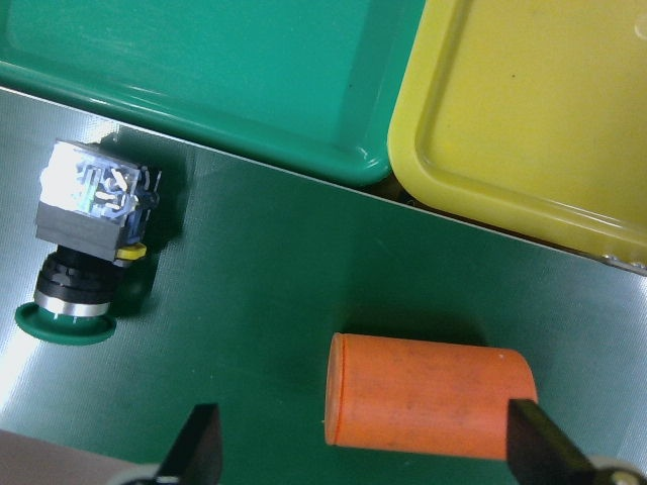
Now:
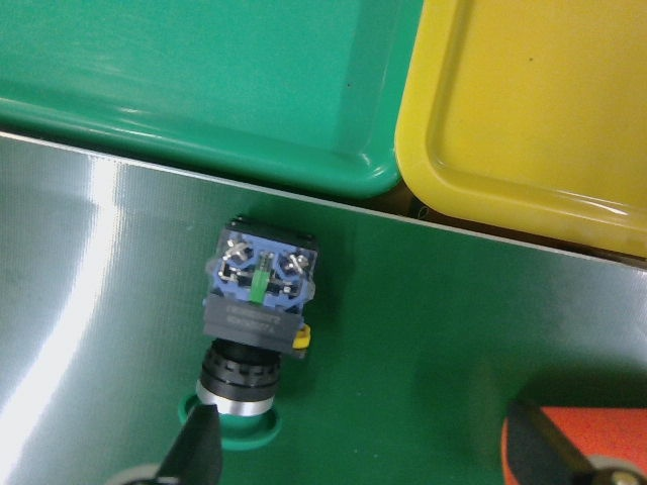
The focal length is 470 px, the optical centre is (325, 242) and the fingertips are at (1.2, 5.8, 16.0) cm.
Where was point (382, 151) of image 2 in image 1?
[376, 146]
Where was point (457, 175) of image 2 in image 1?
[442, 173]
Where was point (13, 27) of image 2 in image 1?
[54, 10]
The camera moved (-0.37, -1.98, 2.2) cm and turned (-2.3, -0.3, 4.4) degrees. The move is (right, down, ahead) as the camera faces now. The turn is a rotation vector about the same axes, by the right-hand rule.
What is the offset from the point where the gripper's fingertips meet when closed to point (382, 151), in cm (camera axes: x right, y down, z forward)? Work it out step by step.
In image 1: (376, 146)
Lens distortion: small
Without the rotation = (376, 146) rotated by (2.3, 0.3, -4.4) degrees = (371, 122)
Shift in y = 122 − 151 = -29 px
Pixels from centre = 122 − 242 = -120 px
Depth = (focal length × move down − pixels from centre × move ahead) ÷ shift = (470 × (-1.98) − (-120) × 2.2) ÷ (-29) = (-930.6 − (-264)) ÷ (-29) = -666.6 ÷ (-29) = 23.0 cm
Right of the camera = (x − centre x) × depth ÷ focal length = (382 − 325) × 23.0 ÷ 470 = 2.8 cm
Down from the camera = (y − centre y) × depth ÷ focal length = (151 − 242) × 23.0 ÷ 470 = -4.5 cm
From the fingertips = (right, down, depth) − fingertips = (2.8, -4.5, 23.0) − (1.2, 5.8, 16.0) = (1.6, -10.3, 7.0) cm
Would closing now pinch that exact spot? no
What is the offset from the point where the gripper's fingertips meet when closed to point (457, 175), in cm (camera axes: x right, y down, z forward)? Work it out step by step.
In image 1: (442, 173)
Lens distortion: small
Without the rotation = (442, 173) rotated by (2.3, 0.3, -4.4) degrees = (439, 145)
Shift in y = 145 − 175 = -30 px
Pixels from centre = 145 − 242 = -97 px
Depth = (focal length × move down − pixels from centre × move ahead) ÷ shift = (470 × (-1.98) − (-97) × 2.2) ÷ (-30) = (-930.6 − (-213.4)) ÷ (-30) = -717.2 ÷ (-30) = 23.9 cm
Right of the camera = (x − centre x) × depth ÷ focal length = (457 − 325) × 23.9 ÷ 470 = 6.7 cm
Down from the camera = (y − centre y) × depth ÷ focal length = (175 − 242) × 23.9 ÷ 470 = -3.4 cm
From the fingertips = (right, down, depth) − fingertips = (6.7, -3.4, 23.9) − (1.2, 5.8, 16.0) = (5.5, -9.2, 7.9) cm
Would closing now pinch that exact spot? no
